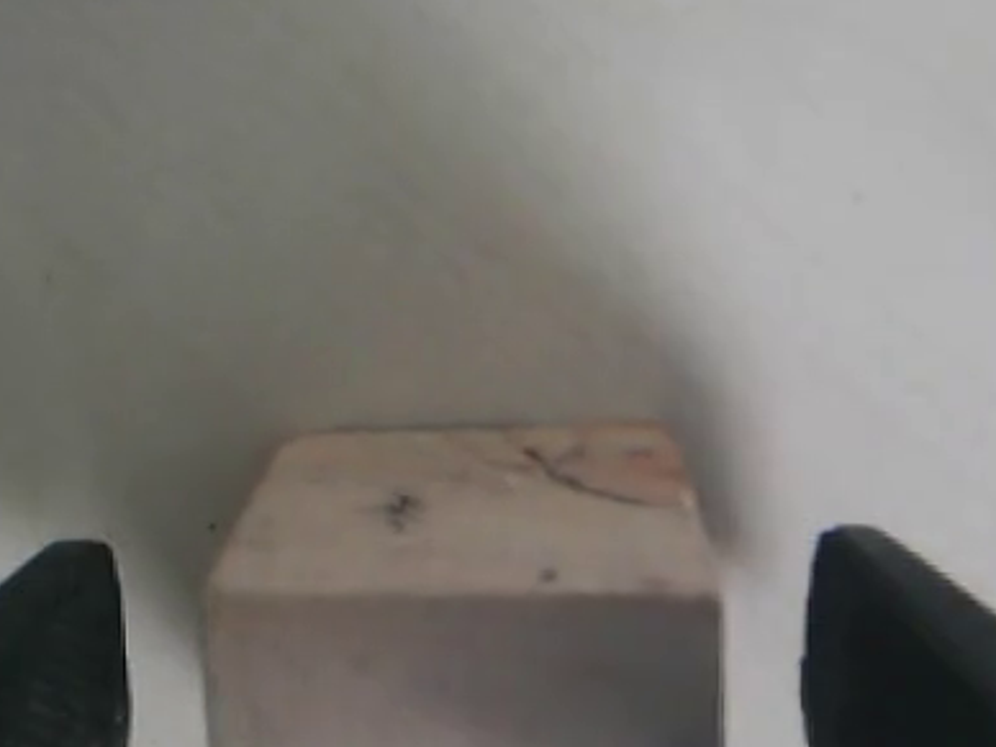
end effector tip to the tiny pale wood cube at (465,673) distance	2.2 centimeters.
